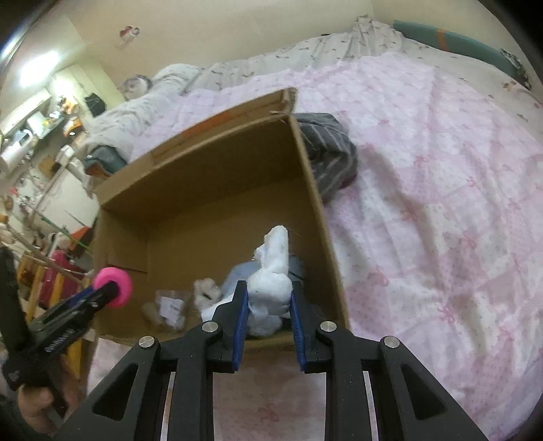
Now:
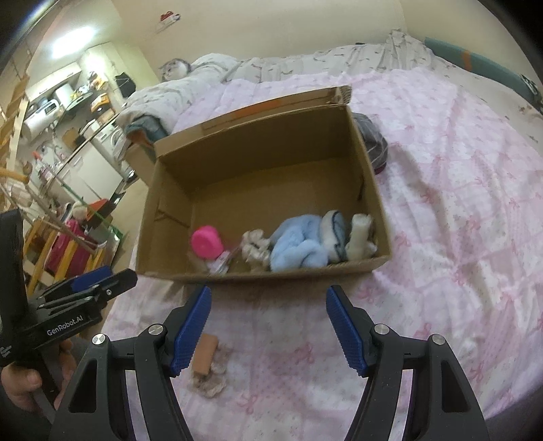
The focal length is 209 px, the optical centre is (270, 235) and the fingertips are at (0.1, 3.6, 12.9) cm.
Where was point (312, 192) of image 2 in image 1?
[268, 224]
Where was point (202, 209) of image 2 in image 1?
[157, 252]
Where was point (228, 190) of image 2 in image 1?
[178, 229]
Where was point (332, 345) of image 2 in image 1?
[296, 407]
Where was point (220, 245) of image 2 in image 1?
[174, 294]
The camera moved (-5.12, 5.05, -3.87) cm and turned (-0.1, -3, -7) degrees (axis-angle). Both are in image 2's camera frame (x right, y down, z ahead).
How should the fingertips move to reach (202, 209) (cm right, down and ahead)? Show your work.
In image 1: (157, 252)
Lens distortion: too large to triangulate
Estimated depth: about 34.8 cm
Right of the camera: about -11.7 cm
Down from the camera: about -4.4 cm
Offset = (right, down, depth) - fingertips = (-11.7, -4.4, 34.8) - (0.1, 3.6, 12.9) = (-11.8, -8.0, 21.9) cm
Is that point where the fingertips would close? no
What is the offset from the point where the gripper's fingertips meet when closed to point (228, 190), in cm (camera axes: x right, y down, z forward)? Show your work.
In image 1: (178, 229)
Lens distortion: too large to triangulate
Estimated depth: about 34.2 cm
Right of the camera: about -7.1 cm
Down from the camera: about -7.5 cm
Offset = (right, down, depth) - fingertips = (-7.1, -7.5, 34.2) - (0.1, 3.6, 12.9) = (-7.2, -11.1, 21.3) cm
Is that point where the fingertips would close? no
